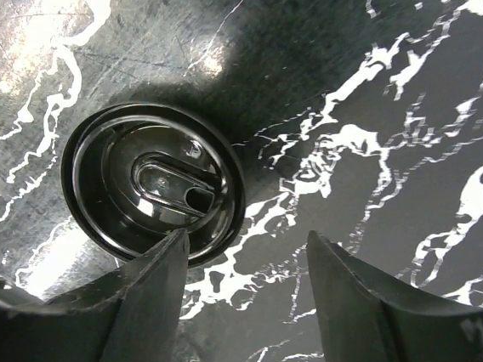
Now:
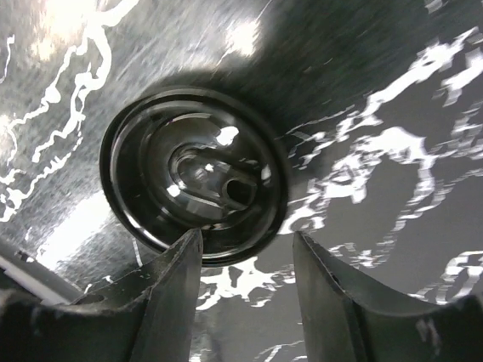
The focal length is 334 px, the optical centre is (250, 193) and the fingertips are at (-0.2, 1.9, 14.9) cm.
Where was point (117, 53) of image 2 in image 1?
[87, 72]
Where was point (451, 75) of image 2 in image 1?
[395, 73]
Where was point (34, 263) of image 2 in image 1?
[12, 289]
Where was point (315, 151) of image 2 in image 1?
[282, 151]
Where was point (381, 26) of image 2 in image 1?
[328, 33]
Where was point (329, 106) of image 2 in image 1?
[289, 109]
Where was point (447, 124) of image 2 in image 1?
[397, 117]
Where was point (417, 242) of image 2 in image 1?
[384, 230]
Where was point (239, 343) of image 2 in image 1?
[227, 350]
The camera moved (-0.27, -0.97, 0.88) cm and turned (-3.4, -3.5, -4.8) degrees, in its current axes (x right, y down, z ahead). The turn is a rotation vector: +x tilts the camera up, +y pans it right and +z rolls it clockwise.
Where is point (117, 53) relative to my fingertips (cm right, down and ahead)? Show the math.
Match in image 1: (87, 72)
Lens distortion: small
With the camera's turn undone = (87, 72) rotated by (3.4, 3.5, 4.8) degrees = (119, 40)
Shift in y = 40 - 53 = -13 px
Pixels from centre = 40 - 193 = -153 px
Depth = (focal length × move down - pixels from centre × move ahead) / shift = (334 × (-0.97) - (-153) × 0.88) / (-13) = (-323.98 - (-134.64)) / (-13) = -189.34 / (-13) = 14.6 cm
Right of the camera = (x - centre x) × depth / focal length = (117 - 250) × 14.6 / 334 = -5.8 cm
Down from the camera = (y - centre y) × depth / focal length = (53 - 193) × 14.6 / 334 = -6.1 cm
From the fingertips = (right, down, depth) - fingertips = (-5.8, -6.1, 14.6) - (-0.2, 1.9, 14.9) = (-5.6, -8.0, -0.3) cm
Between the fingers? no
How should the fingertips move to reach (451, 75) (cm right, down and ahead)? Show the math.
Match in image 1: (395, 73)
Lens distortion: small, but there's too little parallax to triangulate reliably
Depth ≈ 14.3 cm
Right of the camera = (x - centre x) × depth / focal length = (451 - 250) × 14.3 / 334 = 8.6 cm
Down from the camera = (y - centre y) × depth / focal length = (75 - 193) × 14.3 / 334 = -5.1 cm
From the fingertips = (right, down, depth) - fingertips = (8.6, -5.1, 14.3) - (-0.2, 1.9, 14.9) = (8.8, -7.0, -0.6) cm
Between the fingers? no
